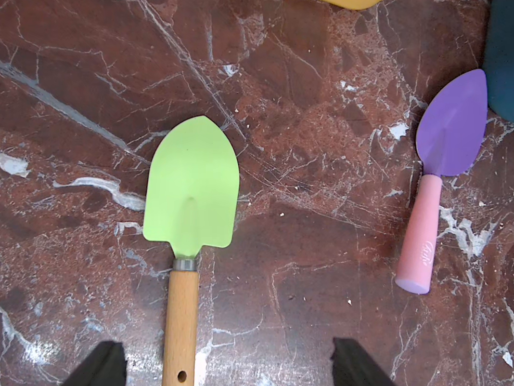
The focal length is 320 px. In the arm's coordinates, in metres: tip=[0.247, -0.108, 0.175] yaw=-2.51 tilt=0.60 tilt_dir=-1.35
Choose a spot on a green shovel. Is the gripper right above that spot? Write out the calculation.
Green shovel: pixel (190, 196)
Going straight down, the gripper lands at: (173, 261)
Error right in the image ≈ 0.014 m
Error up in the image ≈ 0.046 m
Image right, in the arm's axes = (cos(yaw), sin(yaw)) = (cos(-2.51), sin(-2.51)) = (-0.807, -0.590)
Image up, in the arm's axes = (-sin(yaw), cos(yaw)) = (0.590, -0.807)
Move = error right × image right + error up × image up = 0.014 × (-0.807, -0.590) + 0.046 × (0.590, -0.807) = (0.016, -0.045) m
Target = tip + move = (0.247, -0.108) + (0.016, -0.045) = (0.263, -0.153) m
Length of the move = √(0.016² + (-0.045)²) = 0.048 m
Lined up (within 0.02 m)? 0.048 ≥ 0.02, so no
